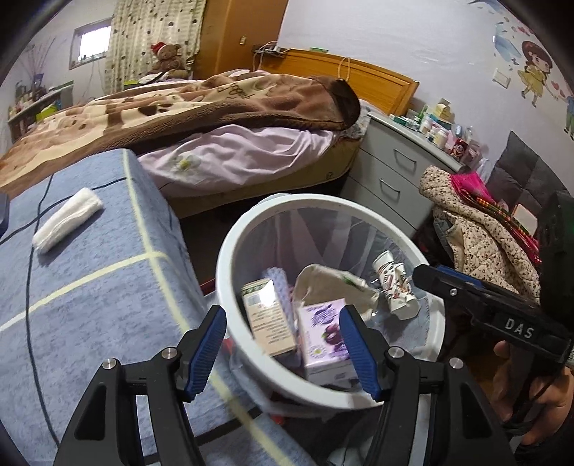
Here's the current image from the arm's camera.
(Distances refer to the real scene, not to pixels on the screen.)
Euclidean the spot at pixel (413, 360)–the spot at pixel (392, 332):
8.0 in
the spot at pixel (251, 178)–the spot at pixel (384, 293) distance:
17.4 in
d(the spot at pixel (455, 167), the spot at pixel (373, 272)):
22.0 in
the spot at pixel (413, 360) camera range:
2.5 in
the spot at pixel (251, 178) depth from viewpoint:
21.6 in
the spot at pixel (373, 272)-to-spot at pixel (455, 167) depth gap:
8.2 in
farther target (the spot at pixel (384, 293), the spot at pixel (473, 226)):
the spot at pixel (473, 226)
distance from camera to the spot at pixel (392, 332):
9.3 in
